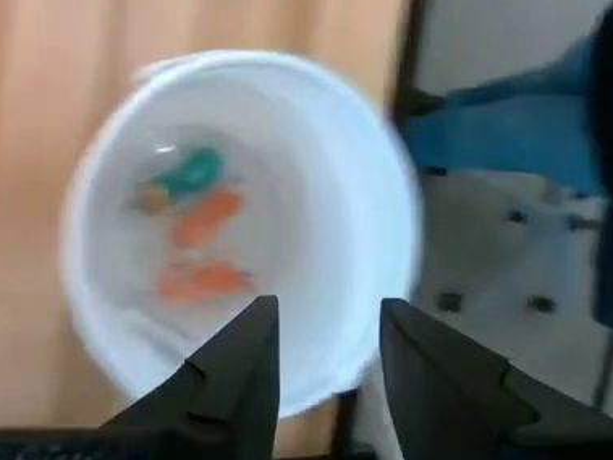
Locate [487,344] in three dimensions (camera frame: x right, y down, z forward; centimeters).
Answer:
(53.2, 33.7, 156.7)

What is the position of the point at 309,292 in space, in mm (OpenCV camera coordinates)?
(1, 33, 279)

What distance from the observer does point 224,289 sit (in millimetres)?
301

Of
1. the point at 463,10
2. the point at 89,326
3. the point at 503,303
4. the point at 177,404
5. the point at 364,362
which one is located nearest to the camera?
the point at 177,404

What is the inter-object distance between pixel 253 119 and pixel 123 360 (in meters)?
0.134

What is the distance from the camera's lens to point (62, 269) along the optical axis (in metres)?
0.277

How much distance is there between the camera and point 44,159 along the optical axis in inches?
10.49

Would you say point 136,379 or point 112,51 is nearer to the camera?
point 136,379

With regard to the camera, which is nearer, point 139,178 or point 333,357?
point 333,357

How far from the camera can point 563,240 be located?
64.98 inches

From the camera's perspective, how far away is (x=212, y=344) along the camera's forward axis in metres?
0.081

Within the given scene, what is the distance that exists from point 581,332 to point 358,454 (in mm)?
1676

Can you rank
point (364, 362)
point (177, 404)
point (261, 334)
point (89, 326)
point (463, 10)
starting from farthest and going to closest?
point (463, 10), point (364, 362), point (89, 326), point (261, 334), point (177, 404)

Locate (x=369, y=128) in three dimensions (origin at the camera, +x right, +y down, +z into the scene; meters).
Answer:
(0.026, -0.043, 0.224)

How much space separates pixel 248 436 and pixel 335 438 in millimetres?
327

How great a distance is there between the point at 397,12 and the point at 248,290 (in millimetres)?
211

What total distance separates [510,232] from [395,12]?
1308mm

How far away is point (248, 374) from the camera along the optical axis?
7.1 cm

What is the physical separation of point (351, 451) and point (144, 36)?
11.56 inches

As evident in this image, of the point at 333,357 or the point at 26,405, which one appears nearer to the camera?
the point at 333,357

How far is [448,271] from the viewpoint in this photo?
1.456 metres

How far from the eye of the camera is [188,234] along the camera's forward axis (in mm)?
299

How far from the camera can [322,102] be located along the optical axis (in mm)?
224
